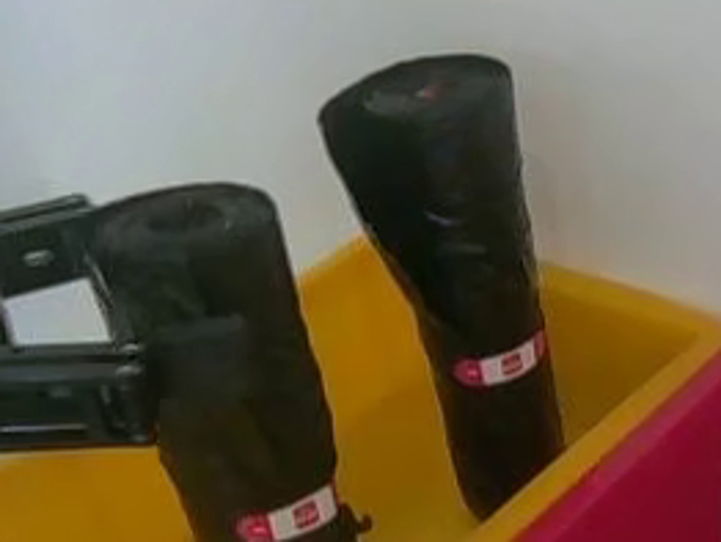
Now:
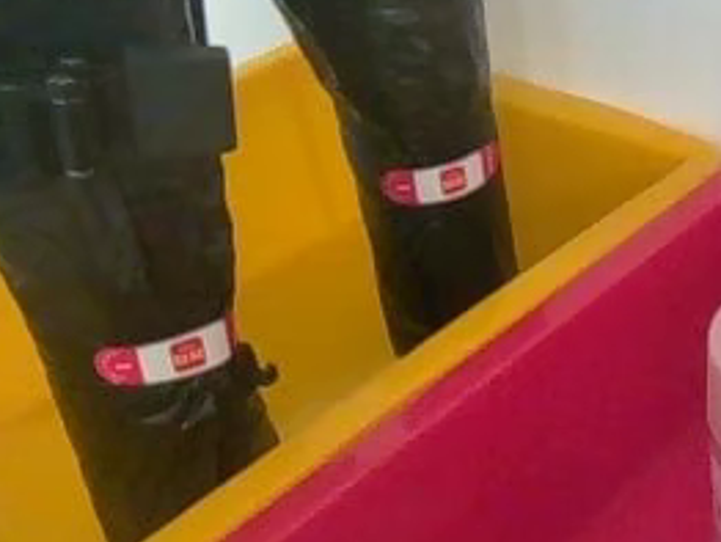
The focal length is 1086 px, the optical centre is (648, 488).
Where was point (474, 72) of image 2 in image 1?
[527, 283]
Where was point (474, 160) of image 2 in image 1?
[528, 347]
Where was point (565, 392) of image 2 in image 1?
[613, 537]
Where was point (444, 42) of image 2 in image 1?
[504, 264]
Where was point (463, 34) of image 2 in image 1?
[518, 255]
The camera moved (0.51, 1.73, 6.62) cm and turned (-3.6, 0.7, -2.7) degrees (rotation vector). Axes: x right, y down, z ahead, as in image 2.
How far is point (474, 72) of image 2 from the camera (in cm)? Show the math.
Match in image 1: (527, 283)
Lens distortion: small
Corrected for the turn = (527, 283) rotated by (3.6, -0.7, 2.7) degrees = (523, 205)
Parallax in y = 205 - 72 = 133 px
Pixels from centre = 205 - 488 = -283 px
Depth = (focal length * move down - pixels from centre * move ahead) / parallax = (1086 * 1.73 - (-283) * 6.62) / 133 = (1878.78 - (-1873.46)) / 133 = 3752.24 / 133 = 28.2 cm
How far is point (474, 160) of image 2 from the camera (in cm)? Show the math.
Match in image 1: (528, 347)
Lens distortion: small
Corrected for the turn = (528, 347) rotated by (3.6, -0.7, 2.7) degrees = (522, 271)
Parallax in y = 271 - 160 = 111 px
Pixels from centre = 271 - 488 = -217 px
Depth = (focal length * move down - pixels from centre * move ahead) / parallax = (1086 * 1.73 - (-217) * 6.62) / 111 = (1878.78 - (-1436.54)) / 111 = 3315.32 / 111 = 29.9 cm
